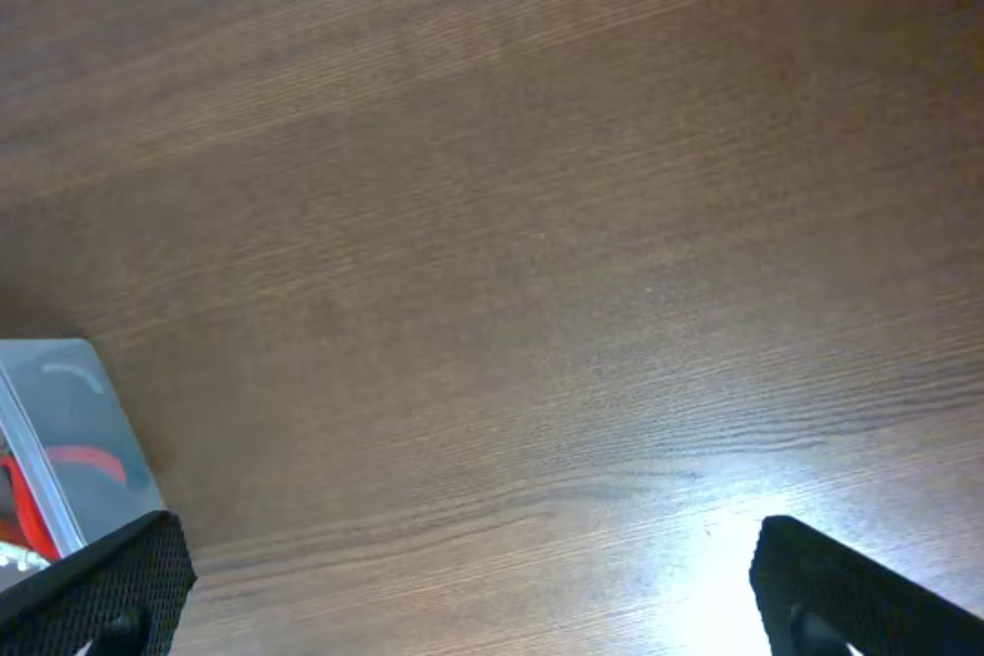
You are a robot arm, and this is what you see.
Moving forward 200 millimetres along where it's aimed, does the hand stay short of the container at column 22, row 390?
no
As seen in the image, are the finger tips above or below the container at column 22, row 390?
below
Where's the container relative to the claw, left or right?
left
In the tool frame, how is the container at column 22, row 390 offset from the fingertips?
left by 214 millimetres, then down by 74 millimetres, then forward by 170 millimetres
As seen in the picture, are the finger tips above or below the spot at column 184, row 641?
above
